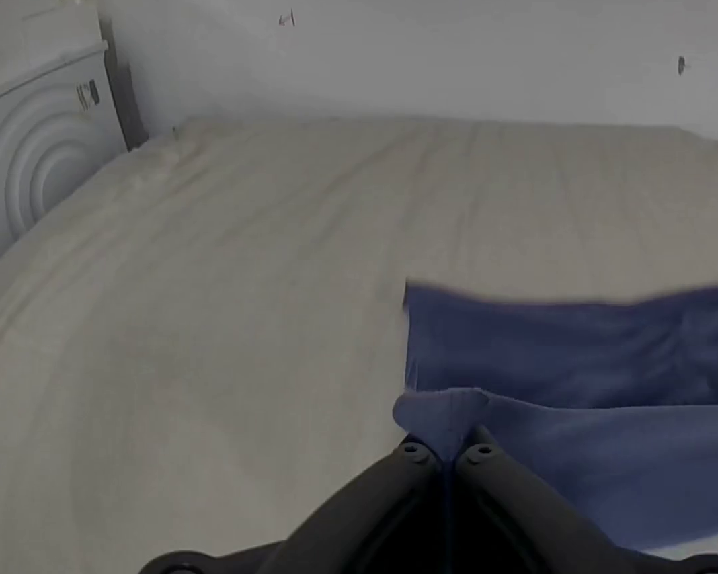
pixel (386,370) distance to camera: 28 cm
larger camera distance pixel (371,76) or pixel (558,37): Pixel (371,76)
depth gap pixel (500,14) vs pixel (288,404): 38 cm
